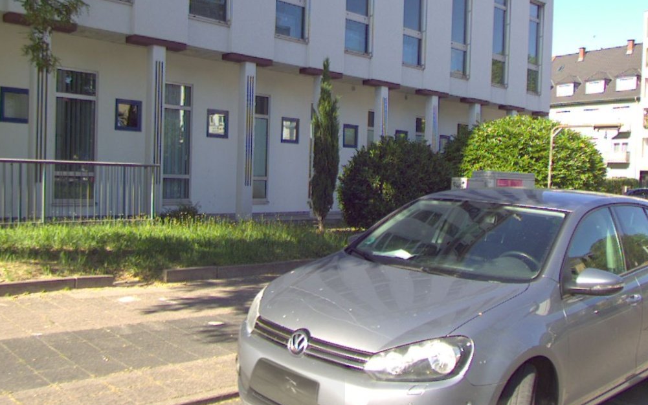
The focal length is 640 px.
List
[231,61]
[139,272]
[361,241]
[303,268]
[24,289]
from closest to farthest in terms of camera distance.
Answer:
[303,268], [361,241], [24,289], [139,272], [231,61]

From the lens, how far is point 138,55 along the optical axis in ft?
44.8

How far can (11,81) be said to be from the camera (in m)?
11.7

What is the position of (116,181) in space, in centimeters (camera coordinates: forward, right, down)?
(1345, -446, -43)

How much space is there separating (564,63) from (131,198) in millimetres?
72872

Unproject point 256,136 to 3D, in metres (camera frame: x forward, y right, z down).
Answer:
(16.22, -1.75, -1.62)

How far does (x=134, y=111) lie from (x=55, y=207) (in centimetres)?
310

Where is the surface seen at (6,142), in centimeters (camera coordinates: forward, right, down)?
(1175, -606, -111)

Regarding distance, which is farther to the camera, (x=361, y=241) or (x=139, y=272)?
(x=139, y=272)

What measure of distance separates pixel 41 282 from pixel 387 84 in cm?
1271

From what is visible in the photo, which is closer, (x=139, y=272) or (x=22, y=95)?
(x=139, y=272)

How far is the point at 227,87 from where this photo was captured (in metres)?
15.4

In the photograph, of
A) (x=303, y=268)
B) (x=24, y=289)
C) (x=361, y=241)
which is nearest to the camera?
(x=303, y=268)

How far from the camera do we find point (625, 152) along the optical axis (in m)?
66.7

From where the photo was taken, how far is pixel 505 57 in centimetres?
2237

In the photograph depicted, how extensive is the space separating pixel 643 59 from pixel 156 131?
2705 inches

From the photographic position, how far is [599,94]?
6919cm

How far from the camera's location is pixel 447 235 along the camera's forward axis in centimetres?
543

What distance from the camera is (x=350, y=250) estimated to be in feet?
14.9

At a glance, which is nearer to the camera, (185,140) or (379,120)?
(185,140)

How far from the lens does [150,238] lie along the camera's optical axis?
9.28 metres

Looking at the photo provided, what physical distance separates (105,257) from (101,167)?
5.34m

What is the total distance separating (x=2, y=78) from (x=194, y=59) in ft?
14.6
